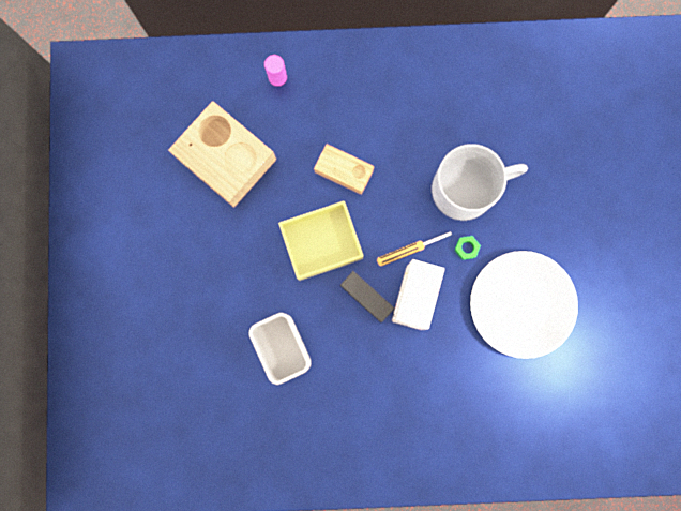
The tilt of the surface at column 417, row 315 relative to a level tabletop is 0 deg.
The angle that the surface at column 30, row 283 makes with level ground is 90 deg.
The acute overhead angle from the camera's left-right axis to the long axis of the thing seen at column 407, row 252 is 22 deg.
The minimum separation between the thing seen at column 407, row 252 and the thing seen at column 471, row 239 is 0.6 inches.
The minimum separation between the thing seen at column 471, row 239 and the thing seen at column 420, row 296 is 1.8 inches.
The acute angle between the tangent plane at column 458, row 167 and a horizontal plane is 1 deg.
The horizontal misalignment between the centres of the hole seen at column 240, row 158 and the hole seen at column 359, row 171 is 7.1 inches.
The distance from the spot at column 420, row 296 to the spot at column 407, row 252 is 4.3 inches.
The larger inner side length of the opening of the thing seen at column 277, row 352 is 3.4 inches.
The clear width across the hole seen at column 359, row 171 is 0.8 inches.
